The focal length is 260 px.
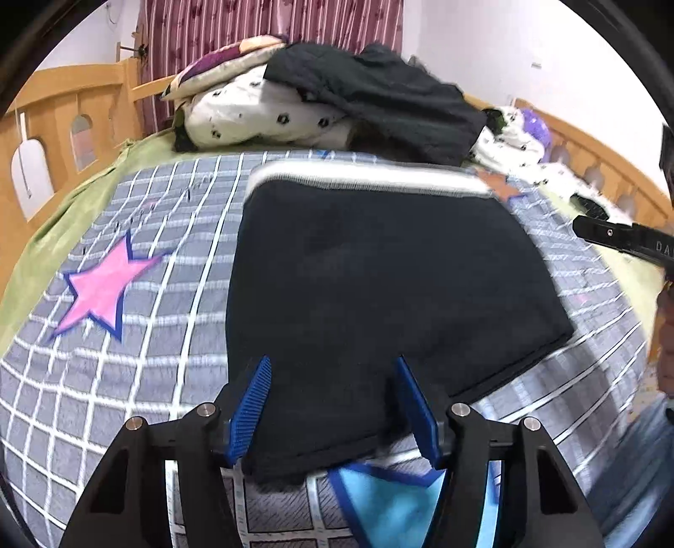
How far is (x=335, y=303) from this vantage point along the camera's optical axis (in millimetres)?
162

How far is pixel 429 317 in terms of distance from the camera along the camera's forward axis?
158mm

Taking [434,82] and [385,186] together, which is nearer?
[385,186]

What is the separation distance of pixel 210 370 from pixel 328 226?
143mm

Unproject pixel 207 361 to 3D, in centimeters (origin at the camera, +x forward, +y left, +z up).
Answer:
(16.3, 8.8, -4.9)

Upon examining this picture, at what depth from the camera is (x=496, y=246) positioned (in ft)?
0.73

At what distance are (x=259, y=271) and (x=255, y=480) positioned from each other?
13.6 centimetres

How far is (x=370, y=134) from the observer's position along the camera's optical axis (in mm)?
523

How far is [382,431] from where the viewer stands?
0.12 metres

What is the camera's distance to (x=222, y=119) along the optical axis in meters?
0.45

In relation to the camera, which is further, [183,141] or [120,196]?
[183,141]

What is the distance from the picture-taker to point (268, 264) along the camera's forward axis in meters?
0.18

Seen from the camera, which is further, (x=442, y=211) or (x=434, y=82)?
(x=434, y=82)

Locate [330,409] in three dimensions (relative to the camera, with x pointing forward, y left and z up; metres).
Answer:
(0.118, 0.001, -0.057)

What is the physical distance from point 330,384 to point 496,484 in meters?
0.13

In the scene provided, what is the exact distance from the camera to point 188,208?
31.2 centimetres

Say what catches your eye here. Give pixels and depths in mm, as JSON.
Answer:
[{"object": "checked bedspread", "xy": [177, 295], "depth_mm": 203}]

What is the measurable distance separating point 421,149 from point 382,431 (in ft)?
1.64
